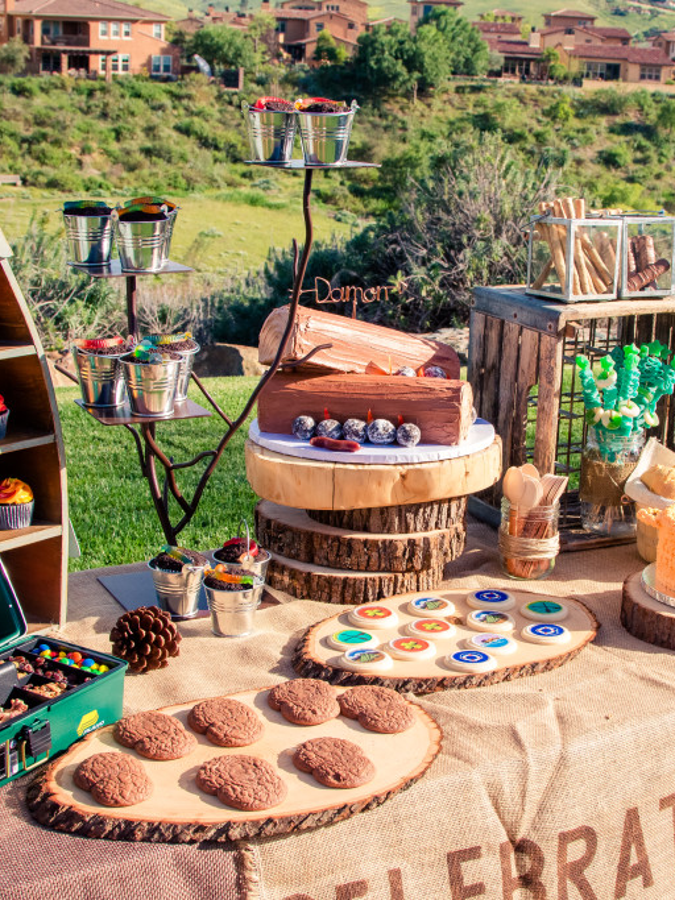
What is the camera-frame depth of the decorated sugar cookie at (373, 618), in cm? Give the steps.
Edges: (347, 616), (398, 616)
True size parallel to the image plane ≈ 11.3 cm
Apparent size = 398 - 347 = 51 px
Focal length ≈ 1060 px
Distance from the camera = focal length * true size / apparent size = 1060 * 11.3 / 51 = 234.9 cm
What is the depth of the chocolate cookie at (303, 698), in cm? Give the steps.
Edges: (267, 702), (338, 702)
True size parallel to the image plane ≈ 12.9 cm
Apparent size = 338 - 267 = 71 px
Distance from the camera = focal length * true size / apparent size = 1060 * 12.9 / 71 = 192.6 cm
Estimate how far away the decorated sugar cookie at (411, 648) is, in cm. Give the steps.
Edges: (386, 648), (436, 648)
True size parallel to the image plane ≈ 10.4 cm
Apparent size = 436 - 386 = 50 px
Distance from the camera = focal length * true size / apparent size = 1060 * 10.4 / 50 = 220.5 cm
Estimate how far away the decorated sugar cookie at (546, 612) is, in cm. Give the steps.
Edges: (520, 611), (567, 611)
True size parallel to the image plane ≈ 10.9 cm
Apparent size = 567 - 520 = 47 px
Distance from the camera = focal length * true size / apparent size = 1060 * 10.9 / 47 = 245.8 cm
